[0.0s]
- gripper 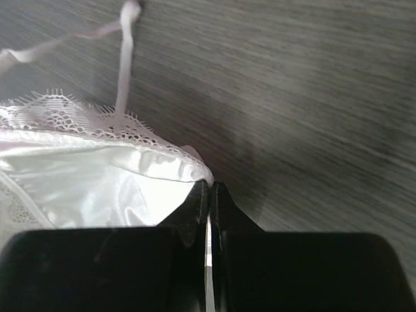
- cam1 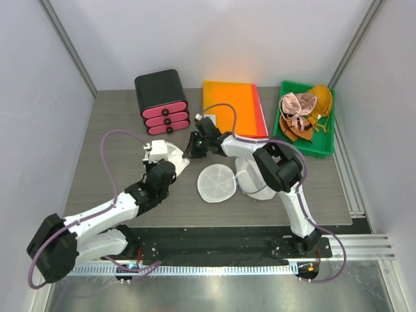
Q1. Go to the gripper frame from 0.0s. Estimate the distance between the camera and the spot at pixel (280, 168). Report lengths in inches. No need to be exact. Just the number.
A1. 5

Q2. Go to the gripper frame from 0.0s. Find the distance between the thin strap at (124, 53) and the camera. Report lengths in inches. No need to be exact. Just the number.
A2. 7

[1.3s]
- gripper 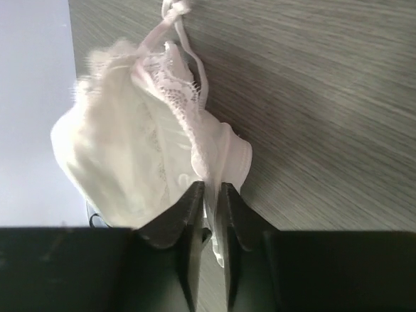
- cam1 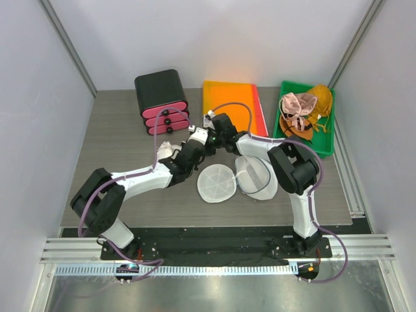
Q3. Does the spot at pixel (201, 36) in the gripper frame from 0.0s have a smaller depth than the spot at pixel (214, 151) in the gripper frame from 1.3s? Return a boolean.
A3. True

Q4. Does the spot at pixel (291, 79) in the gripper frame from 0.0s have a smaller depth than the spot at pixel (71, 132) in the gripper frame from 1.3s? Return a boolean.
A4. True

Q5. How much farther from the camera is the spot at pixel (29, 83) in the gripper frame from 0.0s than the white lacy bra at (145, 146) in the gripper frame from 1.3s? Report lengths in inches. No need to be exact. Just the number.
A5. 5

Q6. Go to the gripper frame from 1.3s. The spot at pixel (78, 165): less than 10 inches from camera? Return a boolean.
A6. True

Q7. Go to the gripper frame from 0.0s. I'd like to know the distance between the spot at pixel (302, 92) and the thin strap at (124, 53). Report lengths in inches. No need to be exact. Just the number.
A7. 5

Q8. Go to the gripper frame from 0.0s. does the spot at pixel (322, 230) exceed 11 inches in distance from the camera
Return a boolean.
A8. False

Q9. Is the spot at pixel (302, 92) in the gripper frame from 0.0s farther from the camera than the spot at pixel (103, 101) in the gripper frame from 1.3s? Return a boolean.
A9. False

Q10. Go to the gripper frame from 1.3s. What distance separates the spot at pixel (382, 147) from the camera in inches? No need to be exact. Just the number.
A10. 5

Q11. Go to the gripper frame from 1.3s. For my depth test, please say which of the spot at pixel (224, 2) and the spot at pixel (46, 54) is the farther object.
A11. spot at pixel (46, 54)

